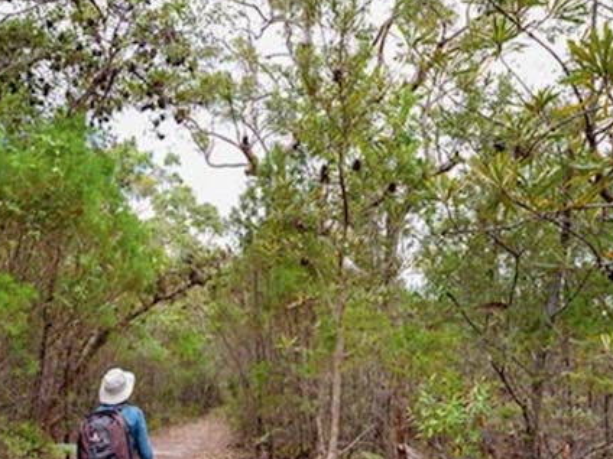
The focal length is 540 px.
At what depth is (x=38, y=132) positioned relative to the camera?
573cm

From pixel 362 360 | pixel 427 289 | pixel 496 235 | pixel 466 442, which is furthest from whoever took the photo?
pixel 362 360

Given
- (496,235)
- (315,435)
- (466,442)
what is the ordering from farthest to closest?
(315,435), (466,442), (496,235)

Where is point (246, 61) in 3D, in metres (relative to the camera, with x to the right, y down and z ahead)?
(-1.03, -2.82, 9.50)

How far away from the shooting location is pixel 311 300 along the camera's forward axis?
655cm

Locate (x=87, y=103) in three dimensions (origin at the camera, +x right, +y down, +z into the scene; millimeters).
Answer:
(-3040, -1719, 7603)

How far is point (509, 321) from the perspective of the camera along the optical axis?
3.35 meters

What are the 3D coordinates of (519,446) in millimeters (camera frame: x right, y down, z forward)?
(1643, 1682, 4016)

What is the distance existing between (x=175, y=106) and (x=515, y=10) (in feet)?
23.0

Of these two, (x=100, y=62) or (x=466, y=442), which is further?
(x=100, y=62)

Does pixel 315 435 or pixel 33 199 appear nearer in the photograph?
pixel 33 199

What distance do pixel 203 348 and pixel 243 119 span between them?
19.0 ft

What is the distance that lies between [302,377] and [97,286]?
8.91ft

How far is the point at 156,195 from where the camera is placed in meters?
16.3

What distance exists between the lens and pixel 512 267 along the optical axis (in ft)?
12.2

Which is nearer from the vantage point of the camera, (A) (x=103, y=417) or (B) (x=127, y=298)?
(A) (x=103, y=417)

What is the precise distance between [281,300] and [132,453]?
377 cm

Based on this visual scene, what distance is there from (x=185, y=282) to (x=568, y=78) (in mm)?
7843

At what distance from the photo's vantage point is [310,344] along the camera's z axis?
264 inches

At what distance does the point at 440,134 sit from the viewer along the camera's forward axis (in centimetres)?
525

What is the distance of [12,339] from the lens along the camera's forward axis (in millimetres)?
5217

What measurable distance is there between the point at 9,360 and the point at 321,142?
3752mm

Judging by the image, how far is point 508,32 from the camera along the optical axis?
254cm
